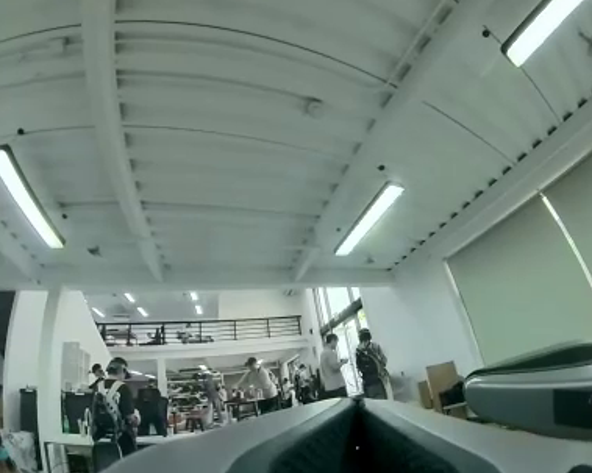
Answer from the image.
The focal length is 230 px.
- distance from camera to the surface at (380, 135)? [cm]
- Approximately 194.7 centimeters
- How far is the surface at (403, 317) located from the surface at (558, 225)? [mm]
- Approximately 3248 millimeters
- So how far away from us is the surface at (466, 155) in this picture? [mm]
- Approximately 2299 millimeters
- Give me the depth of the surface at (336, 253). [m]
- Approximately 3.066 meters
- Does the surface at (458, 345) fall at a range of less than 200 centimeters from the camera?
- No
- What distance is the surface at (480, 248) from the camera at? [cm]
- Approximately 301.2 centimeters
